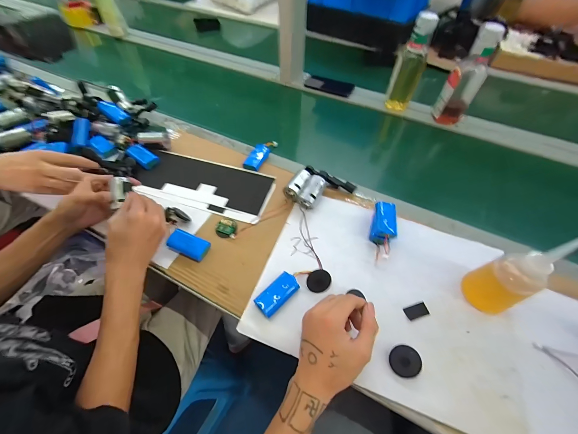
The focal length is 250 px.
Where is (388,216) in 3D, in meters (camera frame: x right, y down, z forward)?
(0.173, -0.001, 0.436)

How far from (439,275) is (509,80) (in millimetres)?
1085

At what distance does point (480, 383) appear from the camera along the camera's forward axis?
1.062ft

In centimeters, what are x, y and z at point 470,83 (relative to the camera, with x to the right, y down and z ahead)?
(44.2, -32.5, 61.2)

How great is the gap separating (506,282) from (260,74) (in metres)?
0.79

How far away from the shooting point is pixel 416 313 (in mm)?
373

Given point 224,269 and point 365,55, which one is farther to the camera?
point 365,55

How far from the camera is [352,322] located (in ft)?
1.13

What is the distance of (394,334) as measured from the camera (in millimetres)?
357

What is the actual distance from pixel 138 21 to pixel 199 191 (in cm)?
186.8

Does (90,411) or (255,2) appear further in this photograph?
(255,2)

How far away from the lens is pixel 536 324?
374 mm

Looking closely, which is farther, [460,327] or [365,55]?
[365,55]

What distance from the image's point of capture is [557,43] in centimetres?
77.9

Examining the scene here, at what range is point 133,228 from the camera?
36.0 cm

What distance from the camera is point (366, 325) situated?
1.022 feet

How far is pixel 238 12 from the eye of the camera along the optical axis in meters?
1.15

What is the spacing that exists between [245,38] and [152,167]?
1.10 metres

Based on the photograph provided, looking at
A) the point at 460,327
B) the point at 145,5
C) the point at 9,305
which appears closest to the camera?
the point at 460,327

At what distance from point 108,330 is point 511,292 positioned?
1.759ft

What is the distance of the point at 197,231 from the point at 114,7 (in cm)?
101.5

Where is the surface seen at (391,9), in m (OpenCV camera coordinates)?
(0.315, -0.640, 0.773)

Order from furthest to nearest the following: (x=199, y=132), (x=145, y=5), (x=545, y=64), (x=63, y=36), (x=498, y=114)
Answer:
(x=145, y=5), (x=498, y=114), (x=545, y=64), (x=199, y=132), (x=63, y=36)
